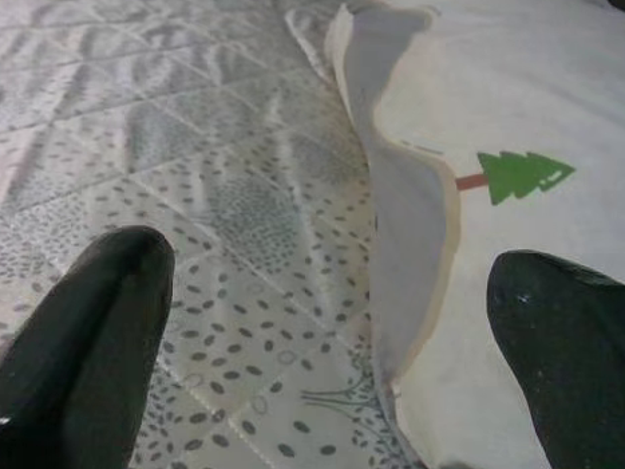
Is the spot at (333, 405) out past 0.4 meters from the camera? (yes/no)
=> no
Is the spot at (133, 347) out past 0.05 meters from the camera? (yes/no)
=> yes
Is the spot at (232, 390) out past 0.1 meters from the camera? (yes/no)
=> yes
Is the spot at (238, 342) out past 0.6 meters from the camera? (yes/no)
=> no
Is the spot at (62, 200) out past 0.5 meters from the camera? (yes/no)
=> no
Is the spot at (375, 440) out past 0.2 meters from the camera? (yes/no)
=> yes
